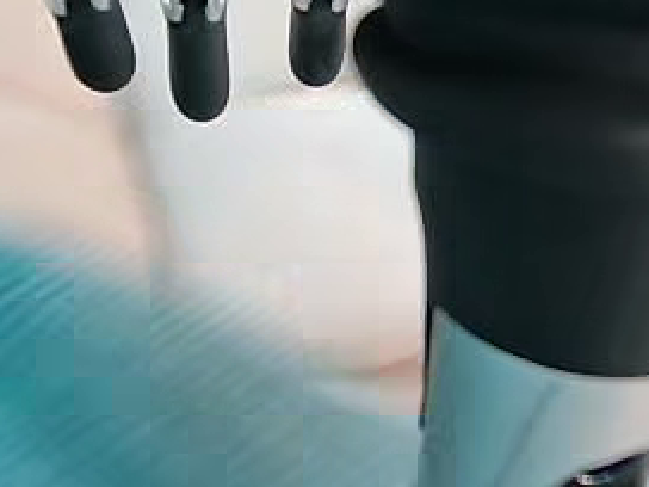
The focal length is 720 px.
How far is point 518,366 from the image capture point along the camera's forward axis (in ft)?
0.204

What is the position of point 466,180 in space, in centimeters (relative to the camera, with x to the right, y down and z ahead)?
(1.1, -0.5, 5.8)

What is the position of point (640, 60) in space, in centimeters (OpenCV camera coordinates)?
(2.2, -1.3, 5.0)

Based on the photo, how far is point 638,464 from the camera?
0.068m

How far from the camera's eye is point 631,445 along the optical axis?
2.55 inches

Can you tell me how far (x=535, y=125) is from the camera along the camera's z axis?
5.3 centimetres

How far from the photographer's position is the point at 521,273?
0.191 ft

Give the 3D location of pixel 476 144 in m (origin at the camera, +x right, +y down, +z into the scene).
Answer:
(0.012, -0.008, 0.056)

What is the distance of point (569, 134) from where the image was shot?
0.169 ft

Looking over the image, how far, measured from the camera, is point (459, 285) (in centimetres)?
6.4

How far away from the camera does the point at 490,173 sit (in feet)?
0.185

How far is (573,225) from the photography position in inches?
2.14
